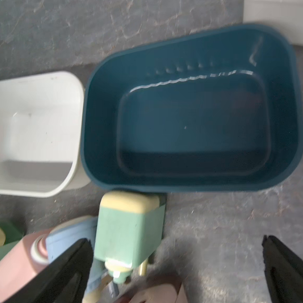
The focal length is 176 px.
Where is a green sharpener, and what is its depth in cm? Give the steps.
Location: (128, 230)
Edge pixels: (123, 283), (134, 193)
Size in the image = sqrt((134 - 123)^2 + (283 - 193)^2) = 91 px
Physical size: about 9.1 cm
Distance from the camera = focal length * physical size / size in the image = 176 * 9.1 / 91 = 17.6 cm
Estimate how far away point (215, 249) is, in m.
0.223
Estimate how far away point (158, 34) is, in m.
0.294
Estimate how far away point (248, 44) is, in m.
0.203
